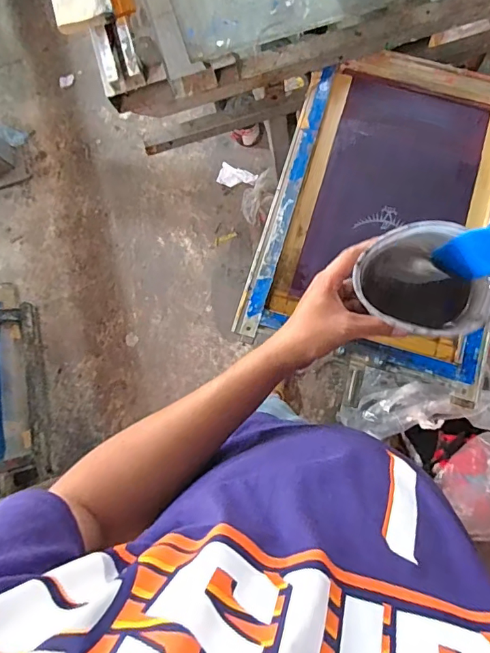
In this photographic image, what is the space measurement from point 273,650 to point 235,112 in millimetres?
742

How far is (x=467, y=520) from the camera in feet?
3.550

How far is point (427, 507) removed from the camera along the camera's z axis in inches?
14.39

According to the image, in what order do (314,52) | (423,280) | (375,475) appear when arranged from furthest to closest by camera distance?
(314,52) > (423,280) > (375,475)

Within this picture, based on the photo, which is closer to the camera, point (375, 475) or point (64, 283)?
point (375, 475)

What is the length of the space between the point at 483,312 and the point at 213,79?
0.555 m

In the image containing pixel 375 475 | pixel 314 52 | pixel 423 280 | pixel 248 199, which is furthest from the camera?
pixel 248 199

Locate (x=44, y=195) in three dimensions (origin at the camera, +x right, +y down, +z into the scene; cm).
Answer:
(-66.4, -45.4, 155.0)

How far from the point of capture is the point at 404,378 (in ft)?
3.875

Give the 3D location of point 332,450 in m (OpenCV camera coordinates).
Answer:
(0.076, 0.100, 0.396)

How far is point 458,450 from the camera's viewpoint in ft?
3.720

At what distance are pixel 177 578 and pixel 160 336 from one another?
1.216 meters

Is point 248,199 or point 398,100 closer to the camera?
point 398,100

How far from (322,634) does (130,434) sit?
0.243m

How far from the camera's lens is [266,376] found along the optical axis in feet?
1.482

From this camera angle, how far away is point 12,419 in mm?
1427

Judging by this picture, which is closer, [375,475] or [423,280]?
[375,475]

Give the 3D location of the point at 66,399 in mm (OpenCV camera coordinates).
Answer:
(-517, 198, 1472)

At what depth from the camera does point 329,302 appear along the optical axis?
0.451 metres

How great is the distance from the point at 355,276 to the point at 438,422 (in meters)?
0.887

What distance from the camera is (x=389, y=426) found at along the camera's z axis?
120.1 centimetres

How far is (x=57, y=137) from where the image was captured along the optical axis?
158.5 centimetres

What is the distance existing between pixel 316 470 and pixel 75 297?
1.301m
